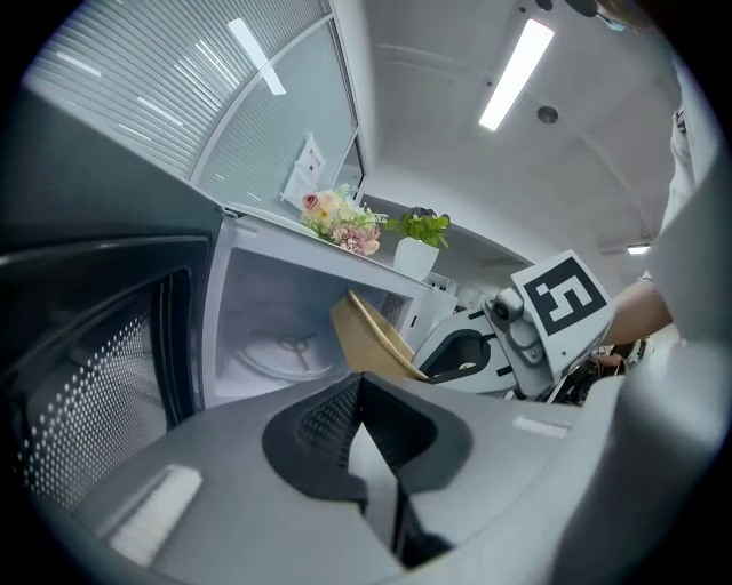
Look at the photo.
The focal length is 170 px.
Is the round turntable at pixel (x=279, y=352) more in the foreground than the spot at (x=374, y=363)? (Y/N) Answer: N
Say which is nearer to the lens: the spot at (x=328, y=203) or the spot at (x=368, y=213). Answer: spot at (x=328, y=203)
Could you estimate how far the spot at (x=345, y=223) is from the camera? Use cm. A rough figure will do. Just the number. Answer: 31
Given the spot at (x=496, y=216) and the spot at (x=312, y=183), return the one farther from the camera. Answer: spot at (x=496, y=216)
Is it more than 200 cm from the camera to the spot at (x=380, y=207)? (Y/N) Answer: Y
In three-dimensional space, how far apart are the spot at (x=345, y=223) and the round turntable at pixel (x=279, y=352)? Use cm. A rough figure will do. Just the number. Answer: 27
